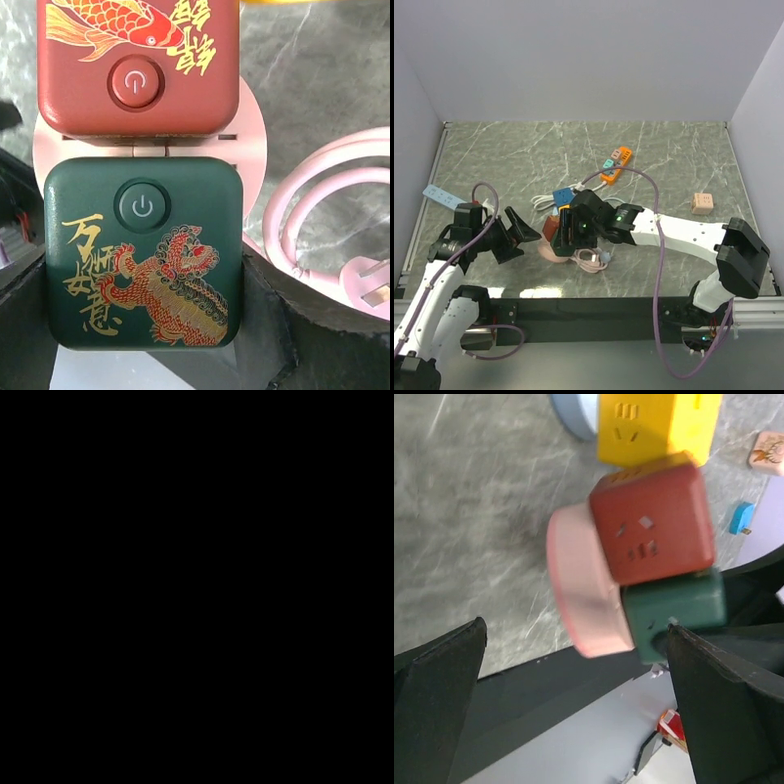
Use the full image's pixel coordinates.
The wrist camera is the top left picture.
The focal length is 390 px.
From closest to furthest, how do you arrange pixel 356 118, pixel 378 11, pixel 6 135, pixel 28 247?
pixel 378 11 < pixel 356 118 < pixel 6 135 < pixel 28 247

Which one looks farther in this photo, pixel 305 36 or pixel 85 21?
pixel 305 36

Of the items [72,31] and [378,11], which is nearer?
[72,31]

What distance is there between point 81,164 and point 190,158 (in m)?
0.031

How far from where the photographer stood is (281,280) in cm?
10.2

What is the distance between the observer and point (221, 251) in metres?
0.111

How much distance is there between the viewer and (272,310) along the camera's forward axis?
0.254 feet

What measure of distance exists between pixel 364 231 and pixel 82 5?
186 millimetres

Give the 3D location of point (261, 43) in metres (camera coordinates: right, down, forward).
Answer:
(0.035, -0.081, 0.209)

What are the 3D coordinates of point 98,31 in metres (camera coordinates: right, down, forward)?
(-0.026, -0.044, 0.101)

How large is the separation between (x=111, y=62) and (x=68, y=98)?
15mm

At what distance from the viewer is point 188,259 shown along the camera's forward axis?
0.111m

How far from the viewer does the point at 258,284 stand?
98mm

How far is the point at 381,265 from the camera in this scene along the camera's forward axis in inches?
7.98

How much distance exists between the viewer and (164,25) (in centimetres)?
10.1

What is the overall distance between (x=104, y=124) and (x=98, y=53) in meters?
0.019

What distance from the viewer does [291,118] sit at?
21.6cm
